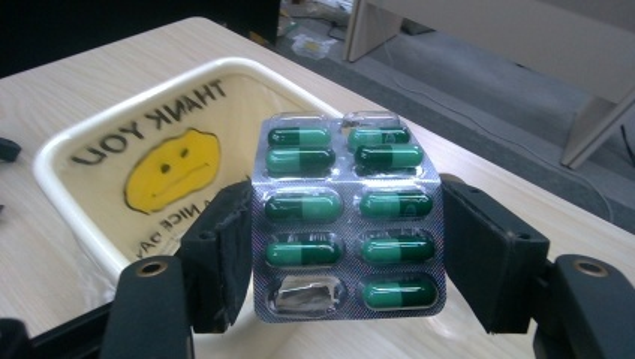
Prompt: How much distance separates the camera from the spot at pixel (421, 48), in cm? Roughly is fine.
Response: 198 centimeters

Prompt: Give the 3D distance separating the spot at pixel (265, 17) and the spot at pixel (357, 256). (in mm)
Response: 1606 millimeters

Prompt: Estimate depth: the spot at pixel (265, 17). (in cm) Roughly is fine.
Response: 148 centimeters

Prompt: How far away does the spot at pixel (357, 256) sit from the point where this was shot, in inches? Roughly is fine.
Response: 3 inches

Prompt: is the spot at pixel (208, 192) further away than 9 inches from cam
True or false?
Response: true

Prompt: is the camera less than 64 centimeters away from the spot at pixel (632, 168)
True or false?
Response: false

